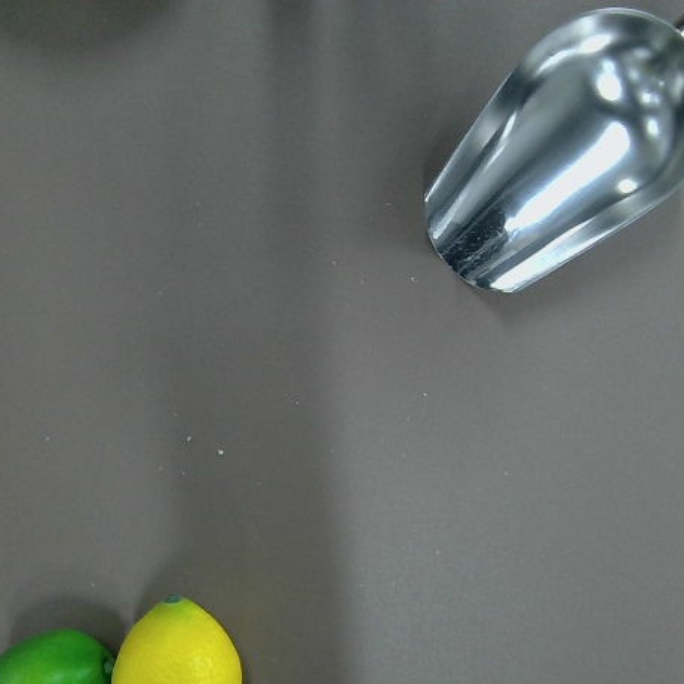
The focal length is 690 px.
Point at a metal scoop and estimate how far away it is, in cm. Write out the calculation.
Location: (592, 132)
Endpoints: (520, 65), (670, 193)
Apparent span = sqrt((670 - 520)^2 + (193 - 65)^2) = 197 px
Real span: about 9.6 cm
Depth = focal length * real span / apparent span = 690 * 9.6 / 197 = 33.6 cm
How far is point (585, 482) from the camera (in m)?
0.367
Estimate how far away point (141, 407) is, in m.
0.385
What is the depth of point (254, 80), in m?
0.375
